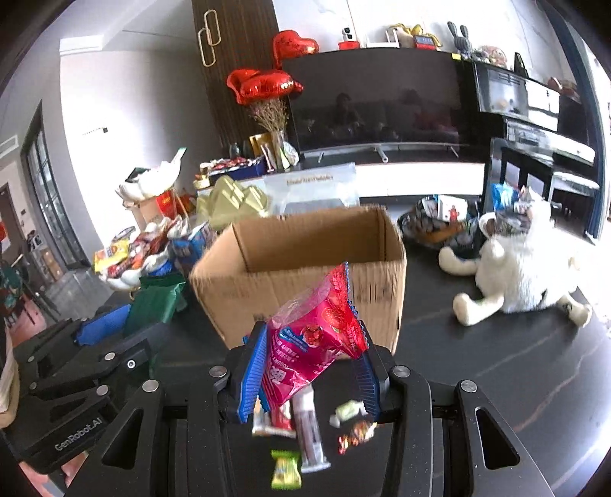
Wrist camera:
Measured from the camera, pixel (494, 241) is 28.4 cm away.
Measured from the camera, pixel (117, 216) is 176.5 cm away.
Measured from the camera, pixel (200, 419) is 5.2 cm away.
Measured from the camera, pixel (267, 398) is 10.2 cm away.
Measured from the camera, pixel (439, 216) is 42.6 cm away.
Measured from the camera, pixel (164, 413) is 5.8 cm away.
